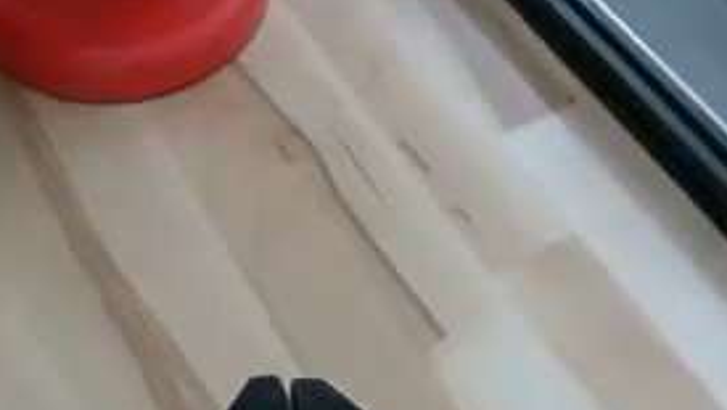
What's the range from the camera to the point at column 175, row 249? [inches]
13.7

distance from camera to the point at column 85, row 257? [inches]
13.4

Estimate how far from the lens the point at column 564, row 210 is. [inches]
15.1

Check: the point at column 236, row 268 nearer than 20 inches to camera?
yes

